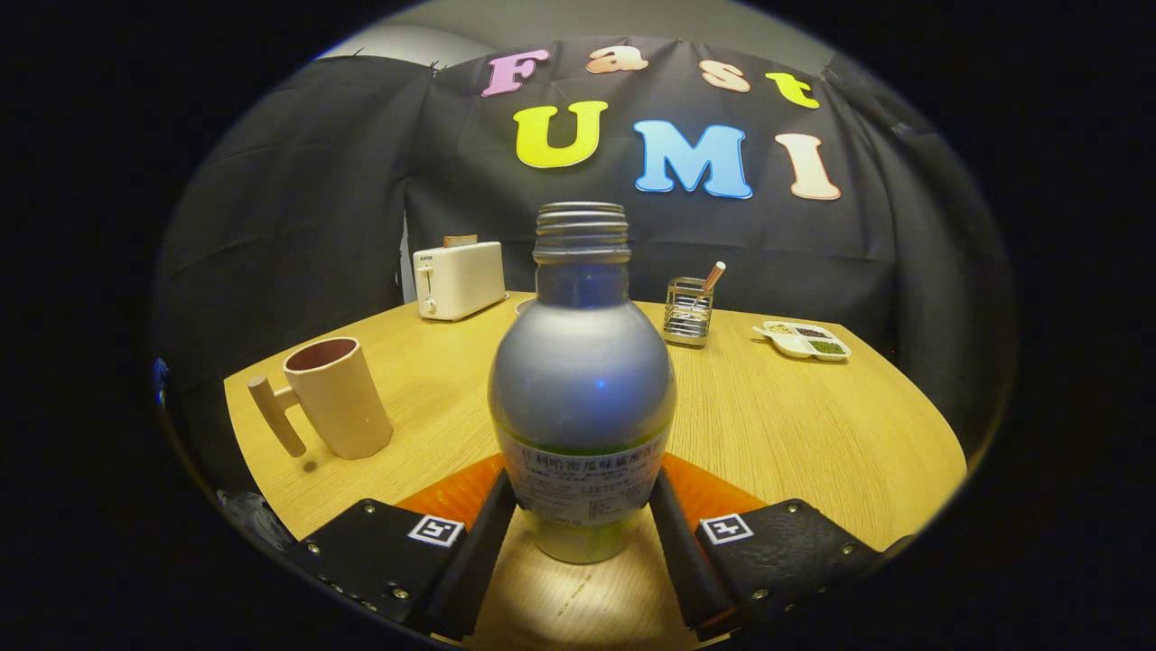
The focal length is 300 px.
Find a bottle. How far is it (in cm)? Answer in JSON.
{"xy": [583, 372], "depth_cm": 7.5}
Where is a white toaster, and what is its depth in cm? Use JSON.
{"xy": [459, 278], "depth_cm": 56.0}
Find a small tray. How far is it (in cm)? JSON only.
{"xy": [797, 337], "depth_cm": 41.2}
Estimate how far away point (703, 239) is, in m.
0.673
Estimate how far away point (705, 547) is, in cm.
6.0
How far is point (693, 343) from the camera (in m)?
0.429
